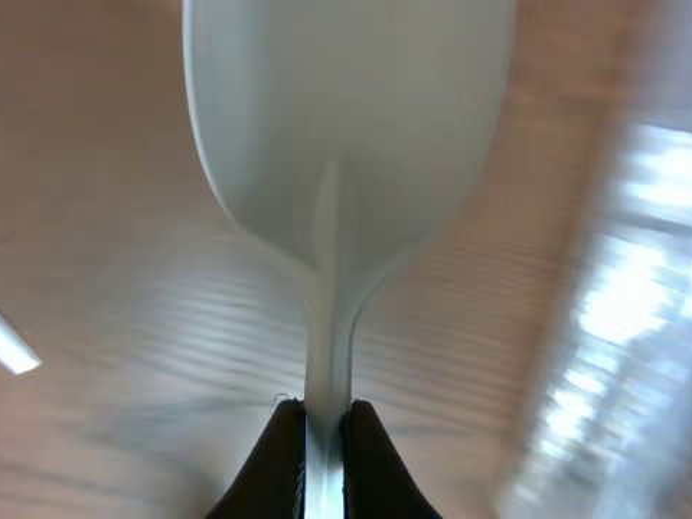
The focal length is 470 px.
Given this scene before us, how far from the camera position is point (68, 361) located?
23.6 centimetres

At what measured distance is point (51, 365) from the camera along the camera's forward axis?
0.235 meters

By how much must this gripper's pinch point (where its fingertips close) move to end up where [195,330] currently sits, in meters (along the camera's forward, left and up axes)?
(0.146, 0.073, -0.003)

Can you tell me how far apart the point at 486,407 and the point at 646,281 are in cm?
11.3

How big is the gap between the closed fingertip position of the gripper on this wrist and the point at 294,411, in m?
0.013

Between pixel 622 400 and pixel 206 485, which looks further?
pixel 622 400

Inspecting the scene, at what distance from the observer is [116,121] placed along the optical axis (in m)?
0.216

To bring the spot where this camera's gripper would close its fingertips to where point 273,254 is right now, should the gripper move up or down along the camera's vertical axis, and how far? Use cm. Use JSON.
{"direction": "up", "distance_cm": 3.7}

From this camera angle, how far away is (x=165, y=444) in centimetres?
25.3

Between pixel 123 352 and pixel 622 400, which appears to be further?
pixel 622 400

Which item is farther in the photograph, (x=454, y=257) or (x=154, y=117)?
(x=454, y=257)

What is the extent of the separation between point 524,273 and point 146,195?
201 mm

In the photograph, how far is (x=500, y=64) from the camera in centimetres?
23.2

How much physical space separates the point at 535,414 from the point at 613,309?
74 millimetres

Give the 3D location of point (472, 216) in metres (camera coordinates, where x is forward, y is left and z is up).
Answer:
(0.248, -0.065, 0.022)

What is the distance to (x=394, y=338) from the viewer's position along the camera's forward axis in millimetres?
257

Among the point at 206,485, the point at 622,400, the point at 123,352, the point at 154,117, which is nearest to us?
the point at 154,117

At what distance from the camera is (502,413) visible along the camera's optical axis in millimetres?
275

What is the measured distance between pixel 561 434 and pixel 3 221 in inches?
12.82

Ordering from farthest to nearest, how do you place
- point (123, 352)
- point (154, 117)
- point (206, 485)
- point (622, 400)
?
point (622, 400)
point (206, 485)
point (123, 352)
point (154, 117)

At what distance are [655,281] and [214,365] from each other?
0.814 ft

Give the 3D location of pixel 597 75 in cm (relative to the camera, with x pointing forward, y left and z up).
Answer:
(24.2, -12.6, 9.2)

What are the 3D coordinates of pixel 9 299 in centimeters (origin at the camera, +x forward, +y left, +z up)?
(22.6, 17.1, -2.0)

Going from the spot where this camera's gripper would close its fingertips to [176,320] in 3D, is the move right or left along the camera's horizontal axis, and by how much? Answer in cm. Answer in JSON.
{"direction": "left", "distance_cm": 8.2}

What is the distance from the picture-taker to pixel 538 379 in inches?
10.76

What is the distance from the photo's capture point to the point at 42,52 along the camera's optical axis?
0.673 ft

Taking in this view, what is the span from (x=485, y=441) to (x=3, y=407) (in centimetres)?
26.8
